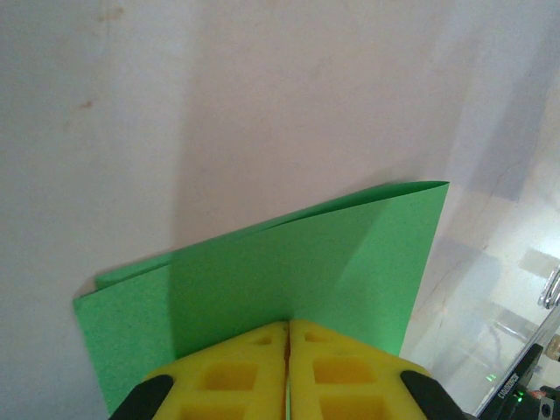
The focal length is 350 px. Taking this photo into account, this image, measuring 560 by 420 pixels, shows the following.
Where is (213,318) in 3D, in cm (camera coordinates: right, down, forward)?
(-1.5, 2.4, 7.5)

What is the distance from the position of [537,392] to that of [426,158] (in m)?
0.435

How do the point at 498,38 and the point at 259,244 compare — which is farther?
the point at 498,38

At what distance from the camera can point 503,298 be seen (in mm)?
245

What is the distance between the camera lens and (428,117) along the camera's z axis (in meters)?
0.102

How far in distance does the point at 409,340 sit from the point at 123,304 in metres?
0.133

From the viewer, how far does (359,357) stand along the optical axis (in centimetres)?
7.0

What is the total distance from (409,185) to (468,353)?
18.9 centimetres

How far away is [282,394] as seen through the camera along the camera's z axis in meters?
0.059

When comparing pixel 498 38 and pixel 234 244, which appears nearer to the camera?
pixel 234 244

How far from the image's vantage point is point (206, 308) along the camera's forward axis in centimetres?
7.3

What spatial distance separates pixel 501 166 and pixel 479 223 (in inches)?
1.08

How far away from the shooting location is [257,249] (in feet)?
0.243

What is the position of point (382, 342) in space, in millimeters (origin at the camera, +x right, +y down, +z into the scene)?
(38, 49, 126)

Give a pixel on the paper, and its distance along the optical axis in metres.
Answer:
(289, 254), 0.080 metres

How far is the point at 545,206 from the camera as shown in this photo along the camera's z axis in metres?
0.231

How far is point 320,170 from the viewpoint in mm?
80

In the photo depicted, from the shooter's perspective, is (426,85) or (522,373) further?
(522,373)
